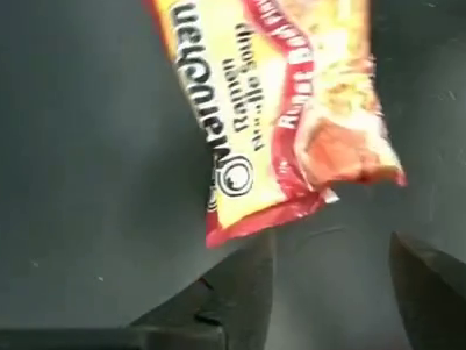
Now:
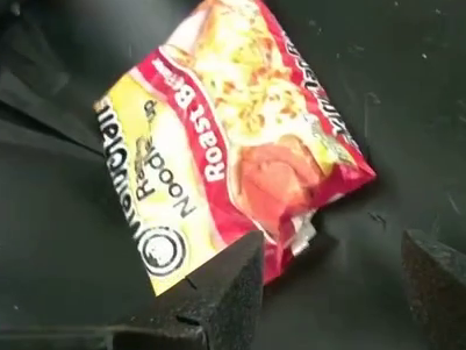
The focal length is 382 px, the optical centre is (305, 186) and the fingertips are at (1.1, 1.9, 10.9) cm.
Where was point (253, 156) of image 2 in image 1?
[333, 132]
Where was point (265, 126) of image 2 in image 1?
[351, 113]
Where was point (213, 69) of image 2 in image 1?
[329, 44]
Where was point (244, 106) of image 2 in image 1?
[335, 85]
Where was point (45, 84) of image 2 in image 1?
out of view
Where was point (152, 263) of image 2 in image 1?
[228, 184]
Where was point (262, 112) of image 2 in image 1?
[350, 99]
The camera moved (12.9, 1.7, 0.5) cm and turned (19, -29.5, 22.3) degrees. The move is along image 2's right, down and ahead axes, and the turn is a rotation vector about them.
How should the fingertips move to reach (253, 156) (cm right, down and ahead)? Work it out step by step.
Match in image 1: (333, 132)
Lens distortion: small
Without the rotation = (333, 132) rotated by (-19, 29.5, -22.3) degrees = (554, 209)
Shift in x = 554 − 253 = 301 px
Pixels from centre = 554 − 305 = 249 px
Depth = (focal length × move right − pixels from centre × move ahead) ÷ shift = (382 × 12.9 − 249 × 0.5) ÷ 301 = (4927.8 − 124.5) ÷ 301 = 4803.3 ÷ 301 = 16.0 cm
Right of the camera = (x − centre x) × depth ÷ focal length = (253 − 305) × 16.0 ÷ 382 = -2.2 cm
Down from the camera = (y − centre y) × depth ÷ focal length = (156 − 186) × 16.0 ÷ 382 = -1.3 cm
Offset = (right, down, depth) − fingertips = (-2.2, -1.3, 16.0) − (1.1, 1.9, 10.9) = (-3.3, -3.2, 5.1) cm
Would closing now pinch that exact spot? no
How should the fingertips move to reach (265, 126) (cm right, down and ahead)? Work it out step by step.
Match in image 1: (351, 113)
Lens distortion: small
Without the rotation = (351, 113) rotated by (-19, 29.5, -22.3) degrees = (565, 180)
Shift in x = 565 − 265 = 300 px
Pixels from centre = 565 − 305 = 260 px
Depth = (focal length × move right − pixels from centre × move ahead) ÷ shift = (382 × 12.9 − 260 × 0.5) ÷ 300 = (4927.8 − 130) ÷ 300 = 4797.8 ÷ 300 = 16.0 cm
Right of the camera = (x − centre x) × depth ÷ focal length = (265 − 305) × 16.0 ÷ 382 = -1.7 cm
Down from the camera = (y − centre y) × depth ÷ focal length = (126 − 186) × 16.0 ÷ 382 = -2.5 cm
Offset = (right, down, depth) − fingertips = (-1.7, -2.5, 16.0) − (1.1, 1.9, 10.9) = (-2.8, -4.4, 5.1) cm
Would closing now pinch that exact spot? no
